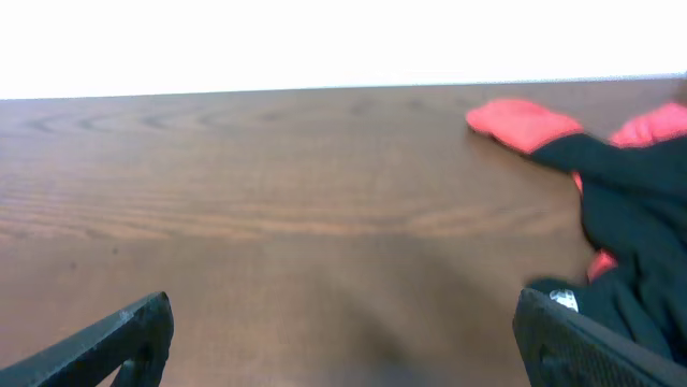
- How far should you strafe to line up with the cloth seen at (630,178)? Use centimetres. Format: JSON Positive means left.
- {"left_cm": -29.7}
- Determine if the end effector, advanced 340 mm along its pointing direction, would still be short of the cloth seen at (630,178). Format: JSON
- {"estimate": false}
